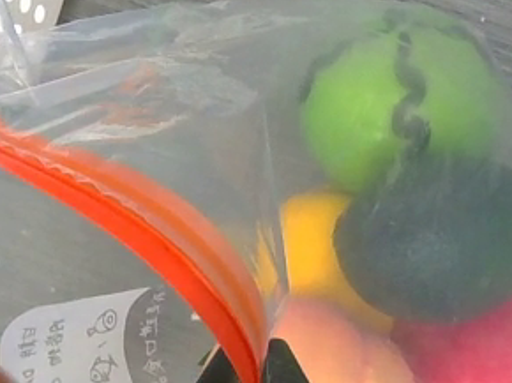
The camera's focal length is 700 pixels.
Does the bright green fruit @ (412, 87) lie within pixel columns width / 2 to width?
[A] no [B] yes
B
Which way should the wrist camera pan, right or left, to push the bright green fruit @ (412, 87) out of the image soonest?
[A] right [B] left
B
